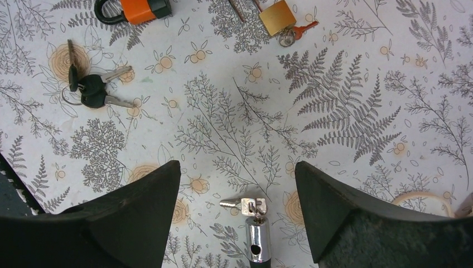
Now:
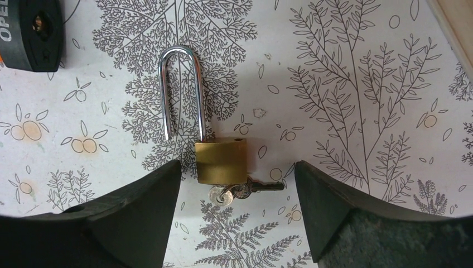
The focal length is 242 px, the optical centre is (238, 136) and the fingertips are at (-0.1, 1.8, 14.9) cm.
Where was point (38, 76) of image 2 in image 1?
[160, 27]
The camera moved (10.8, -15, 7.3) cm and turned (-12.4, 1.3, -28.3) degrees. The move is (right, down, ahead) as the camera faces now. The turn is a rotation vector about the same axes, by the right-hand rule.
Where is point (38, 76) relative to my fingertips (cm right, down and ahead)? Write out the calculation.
Same point in image 1: (160, 27)
Lens distortion: small
With the camera's turn undone = (160, 27) rotated by (12.4, -1.3, 28.3) degrees = (227, -74)
Disparity in x = 227 - 38 = 189 px
Pixels from centre = 227 - 238 = -11 px
Depth = (focal length × move right - pixels from centre × move ahead) / disparity = (242 × 10.8 - (-11) × 7.3) / 189 = (2613.6 - (-80.3)) / 189 = 2693.9 / 189 = 14.3 cm
Right of the camera ≈ -12.0 cm
Down from the camera ≈ -3.6 cm
Offset = (right, down, depth) - fingertips = (-12.0, -3.6, 14.3) - (-0.1, 1.8, 14.9) = (-11.9, -5.4, -0.6) cm
Is that point where the fingertips would close? no
